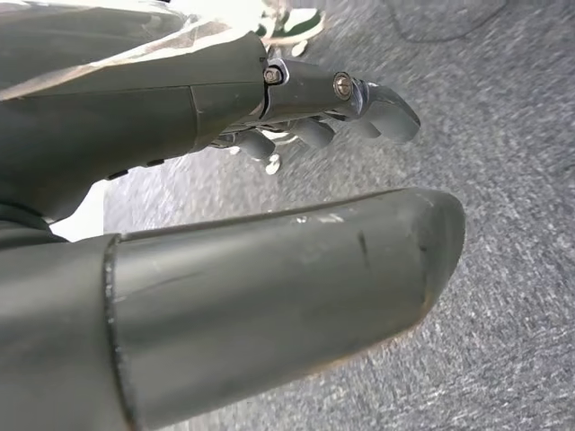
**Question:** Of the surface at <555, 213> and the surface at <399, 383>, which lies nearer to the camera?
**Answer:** the surface at <555, 213>

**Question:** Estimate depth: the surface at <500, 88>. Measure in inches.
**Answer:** approximately 22.1 inches

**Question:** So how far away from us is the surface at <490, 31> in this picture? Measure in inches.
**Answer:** approximately 23.3 inches

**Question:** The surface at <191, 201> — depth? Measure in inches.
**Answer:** approximately 44.1 inches

